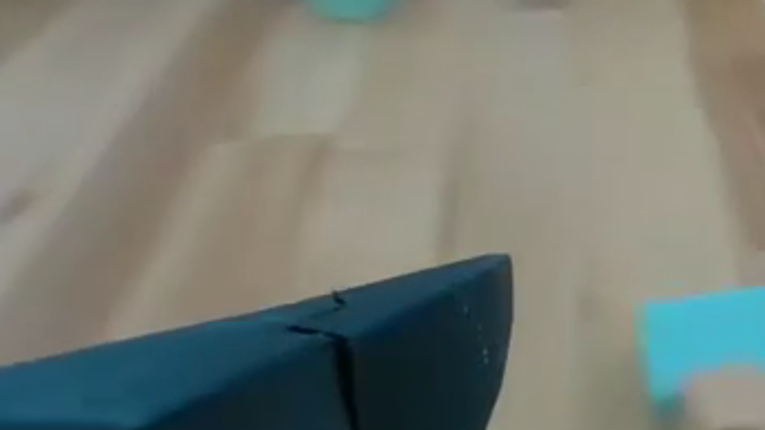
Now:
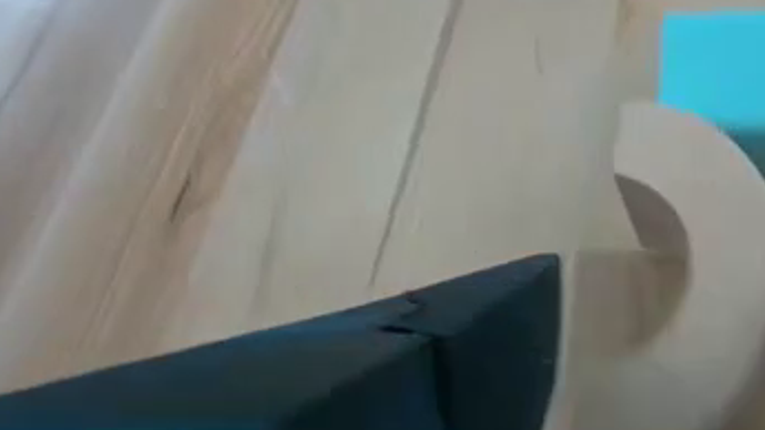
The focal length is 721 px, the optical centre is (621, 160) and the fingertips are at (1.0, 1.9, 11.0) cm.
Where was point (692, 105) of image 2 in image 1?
[678, 375]
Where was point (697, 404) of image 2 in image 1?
out of view
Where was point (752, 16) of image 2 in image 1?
[706, 299]
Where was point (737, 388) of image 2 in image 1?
out of view
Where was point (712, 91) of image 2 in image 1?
[694, 359]
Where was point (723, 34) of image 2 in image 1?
[688, 315]
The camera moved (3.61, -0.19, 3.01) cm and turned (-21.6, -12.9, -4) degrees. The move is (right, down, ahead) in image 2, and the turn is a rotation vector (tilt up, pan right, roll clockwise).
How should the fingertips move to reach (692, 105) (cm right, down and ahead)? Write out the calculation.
In image 1: (678, 375)
Lens distortion: small
With the camera's turn undone = (678, 375) rotated by (21.6, 12.9, 4) degrees = (837, 108)
Disparity in x = 837 - 692 = 145 px
Pixels from centre = 837 - 621 = 216 px
Depth = (focal length * move right - pixels from centre * move ahead) / disparity = (721 * 3.61 - 216 * 3.01) / 145 = (2602.81 - 650.16) / 145 = 1952.65 / 145 = 13.5 cm
Right of the camera = (x - centre x) * depth / focal length = (692 - 621) * 13.5 / 721 = 1.3 cm
Down from the camera = (y - centre y) * depth / focal length = (105 - 160) * 13.5 / 721 = -1.0 cm
Offset = (right, down, depth) - fingertips = (1.3, -1.0, 13.5) - (1.0, 1.9, 11.0) = (0.3, -2.9, 2.5) cm
Would the fingertips close on that exact spot? no
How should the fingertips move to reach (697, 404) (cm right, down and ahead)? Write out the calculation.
In image 1: out of view, so can't triangulate
Depth ≈ 10.4 cm
Right of the camera = (x - centre x) * depth / focal length = (697 - 621) * 10.4 / 721 = 1.1 cm
Down from the camera = (y - centre y) * depth / focal length = (404 - 160) * 10.4 / 721 = 3.5 cm
Offset = (right, down, depth) - fingertips = (1.1, 3.5, 10.4) - (1.0, 1.9, 11.0) = (0.1, 1.6, -0.6) cm
Would the fingertips close on that exact spot? maybe
